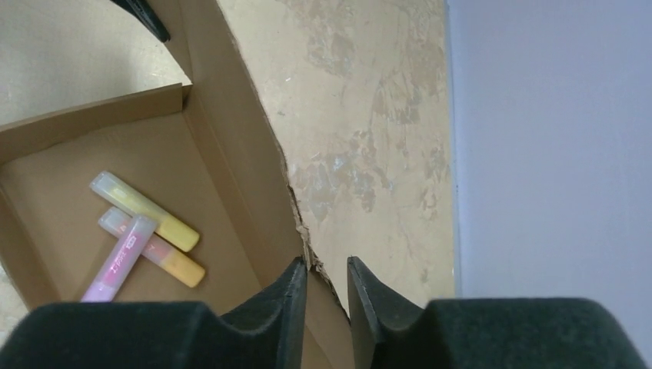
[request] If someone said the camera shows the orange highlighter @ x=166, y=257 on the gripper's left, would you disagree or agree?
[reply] agree
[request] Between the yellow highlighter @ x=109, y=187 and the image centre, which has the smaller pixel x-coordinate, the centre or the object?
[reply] the object
